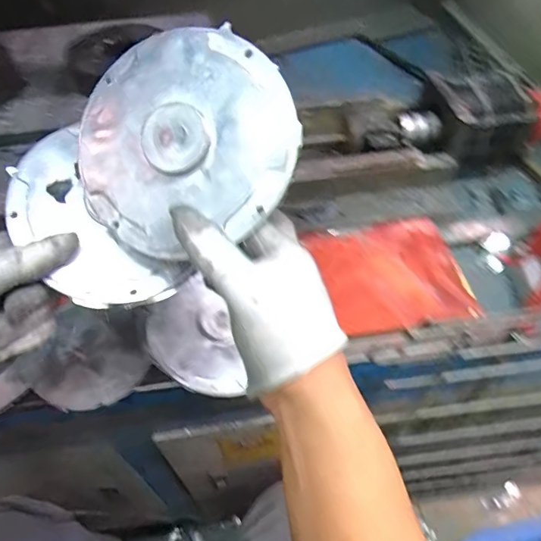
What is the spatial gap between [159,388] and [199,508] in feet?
1.799

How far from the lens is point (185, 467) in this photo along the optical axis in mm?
667

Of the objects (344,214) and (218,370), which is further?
(344,214)

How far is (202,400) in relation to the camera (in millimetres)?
494

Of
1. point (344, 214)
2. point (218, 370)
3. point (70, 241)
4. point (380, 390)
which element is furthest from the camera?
point (344, 214)

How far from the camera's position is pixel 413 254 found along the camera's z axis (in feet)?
1.850

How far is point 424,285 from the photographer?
54.8 cm

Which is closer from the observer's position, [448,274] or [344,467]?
[344,467]

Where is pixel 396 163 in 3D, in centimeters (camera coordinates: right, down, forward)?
(16.3, -13.9, 58.9)

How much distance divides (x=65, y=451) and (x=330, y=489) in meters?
0.430

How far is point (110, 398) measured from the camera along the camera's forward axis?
0.440 m

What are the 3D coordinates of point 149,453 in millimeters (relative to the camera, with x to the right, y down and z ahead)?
(-162, 243, 608)

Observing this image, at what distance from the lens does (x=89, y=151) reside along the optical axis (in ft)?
0.926

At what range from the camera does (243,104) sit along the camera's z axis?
26.2cm

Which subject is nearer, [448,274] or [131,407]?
[131,407]

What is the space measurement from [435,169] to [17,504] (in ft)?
2.463

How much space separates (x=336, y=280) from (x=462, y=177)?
1.005 ft

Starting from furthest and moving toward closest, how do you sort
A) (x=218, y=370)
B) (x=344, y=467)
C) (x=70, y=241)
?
(x=218, y=370) > (x=70, y=241) > (x=344, y=467)

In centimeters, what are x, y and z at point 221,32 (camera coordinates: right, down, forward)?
(-2.9, -14.3, 26.5)

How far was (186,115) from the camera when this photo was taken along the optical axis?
256mm

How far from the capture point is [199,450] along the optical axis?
1.988ft

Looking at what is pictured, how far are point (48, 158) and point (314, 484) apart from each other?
261 mm

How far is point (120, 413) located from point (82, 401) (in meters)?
0.053
